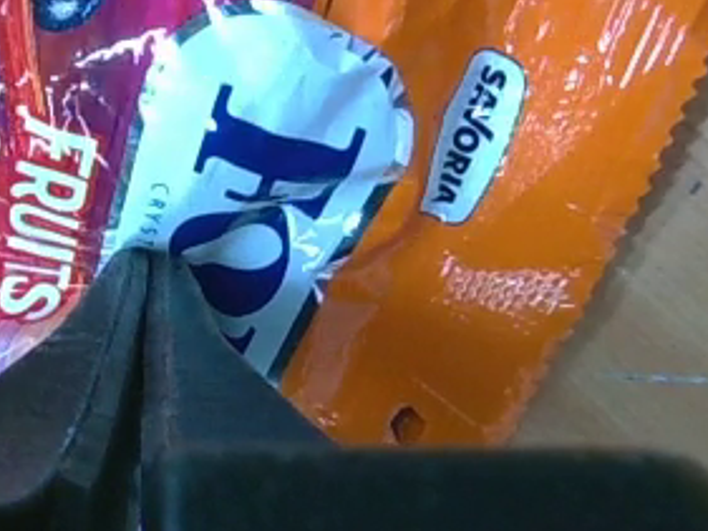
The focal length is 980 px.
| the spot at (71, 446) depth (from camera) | 8 cm |
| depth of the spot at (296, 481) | 3 cm |
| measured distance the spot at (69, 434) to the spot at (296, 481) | 5 cm |
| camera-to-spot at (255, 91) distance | 12 cm |
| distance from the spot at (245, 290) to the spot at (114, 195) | 2 cm |
